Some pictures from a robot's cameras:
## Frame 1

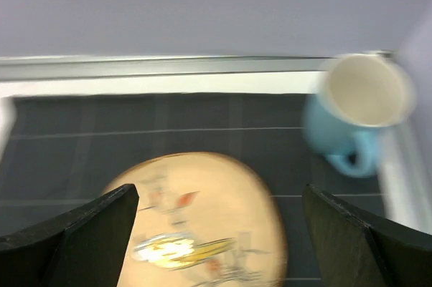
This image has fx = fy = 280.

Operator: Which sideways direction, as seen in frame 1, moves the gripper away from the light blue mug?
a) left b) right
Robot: a) left
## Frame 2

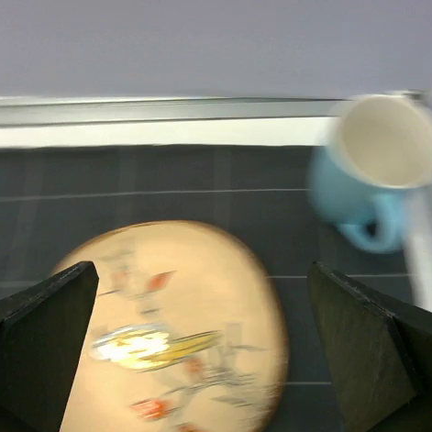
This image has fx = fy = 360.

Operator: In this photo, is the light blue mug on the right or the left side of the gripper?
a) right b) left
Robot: a) right
